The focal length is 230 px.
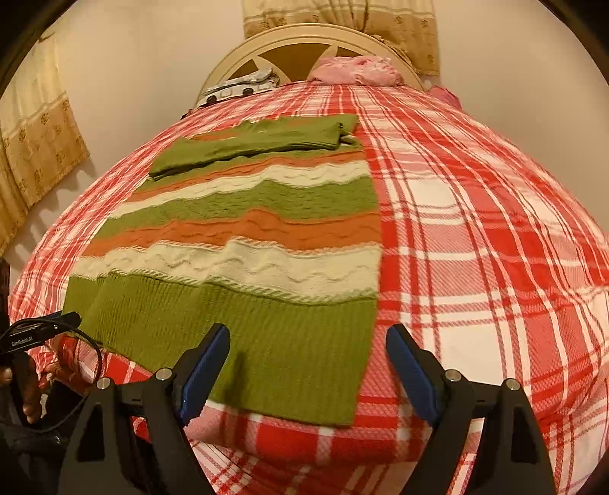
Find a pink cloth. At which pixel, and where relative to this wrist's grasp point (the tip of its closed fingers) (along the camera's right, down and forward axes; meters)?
(354,71), offset (0.305, -1.219, 0.942)

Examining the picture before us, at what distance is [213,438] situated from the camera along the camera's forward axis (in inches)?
4.14

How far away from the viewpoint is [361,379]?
4.50 inches

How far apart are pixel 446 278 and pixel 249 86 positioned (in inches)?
70.42

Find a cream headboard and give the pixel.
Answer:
(316,42)

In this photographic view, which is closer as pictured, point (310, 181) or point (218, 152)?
point (310, 181)

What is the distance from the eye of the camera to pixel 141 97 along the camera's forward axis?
1.349 meters

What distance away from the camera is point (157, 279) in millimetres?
182

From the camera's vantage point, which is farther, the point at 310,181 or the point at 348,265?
the point at 310,181

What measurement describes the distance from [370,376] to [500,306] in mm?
104

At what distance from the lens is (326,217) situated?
19.6 cm

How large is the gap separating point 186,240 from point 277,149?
0.196 metres

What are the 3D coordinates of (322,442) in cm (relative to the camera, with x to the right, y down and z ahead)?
(0.9, 9.4, 9.6)

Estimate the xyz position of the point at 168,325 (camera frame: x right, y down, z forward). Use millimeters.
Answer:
(-105, 49, 154)

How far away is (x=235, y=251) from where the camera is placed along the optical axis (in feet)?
0.572

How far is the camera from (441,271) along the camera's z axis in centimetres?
15.1

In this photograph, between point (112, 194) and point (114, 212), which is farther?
point (112, 194)

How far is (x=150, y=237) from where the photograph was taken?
0.221 meters

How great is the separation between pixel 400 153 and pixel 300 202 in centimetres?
18.7
